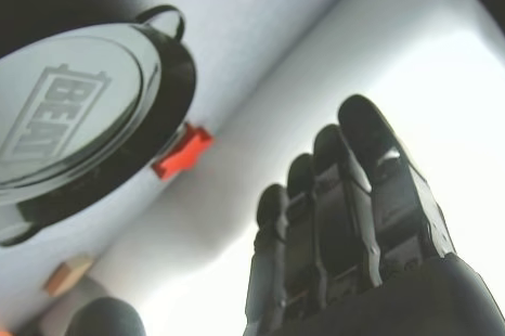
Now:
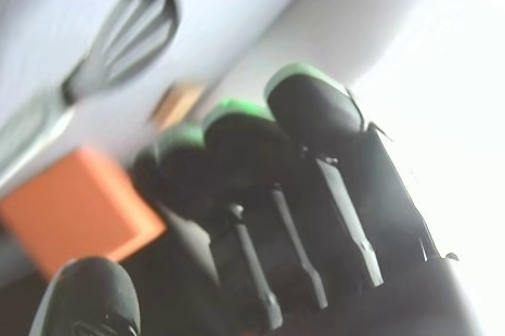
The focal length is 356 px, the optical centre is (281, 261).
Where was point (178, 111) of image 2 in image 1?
[69, 280]
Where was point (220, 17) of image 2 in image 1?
[101, 216]
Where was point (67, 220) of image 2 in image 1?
out of view
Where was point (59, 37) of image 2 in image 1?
out of view
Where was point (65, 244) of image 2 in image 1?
out of view
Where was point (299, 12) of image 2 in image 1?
[172, 196]
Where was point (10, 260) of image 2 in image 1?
out of view
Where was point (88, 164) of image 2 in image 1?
out of view
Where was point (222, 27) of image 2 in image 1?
[104, 220]
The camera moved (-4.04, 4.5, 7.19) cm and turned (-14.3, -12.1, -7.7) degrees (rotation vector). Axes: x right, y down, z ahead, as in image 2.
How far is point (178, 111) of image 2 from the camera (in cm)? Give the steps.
In image 1: (69, 280)
Lens distortion: small
Without the rotation = (69, 280) rotated by (14.3, 12.1, 7.7) degrees = (162, 171)
Disparity in y = 171 - 111 = 60 px
Pixels from centre = 171 - 261 = -90 px
Depth = (focal length * move down - pixels from centre * move ahead) / disparity = (356 * 4.5 - (-90) * 7.19) / 60 = (1602 - (-647.1)) / 60 = 2249.1 / 60 = 37.5 cm
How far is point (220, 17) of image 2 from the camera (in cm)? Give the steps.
In image 1: (101, 216)
Lens distortion: small
Without the rotation = (101, 216) rotated by (14.3, 12.1, 7.7) degrees = (192, 109)
Disparity in y = 109 - 17 = 92 px
Pixels from centre = 109 - 261 = -152 px
Depth = (focal length * move down - pixels from centre * move ahead) / disparity = (356 * 4.5 - (-152) * 7.19) / 92 = (1602 - (-1092.88)) / 92 = 2694.88 / 92 = 29.3 cm
